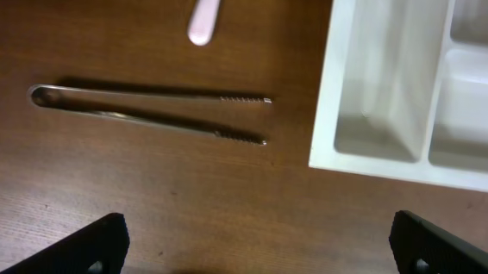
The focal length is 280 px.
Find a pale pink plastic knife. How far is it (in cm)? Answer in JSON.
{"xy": [203, 16], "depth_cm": 26.6}
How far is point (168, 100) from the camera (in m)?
0.274
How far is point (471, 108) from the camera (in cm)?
26.8
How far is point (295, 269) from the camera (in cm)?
27.9
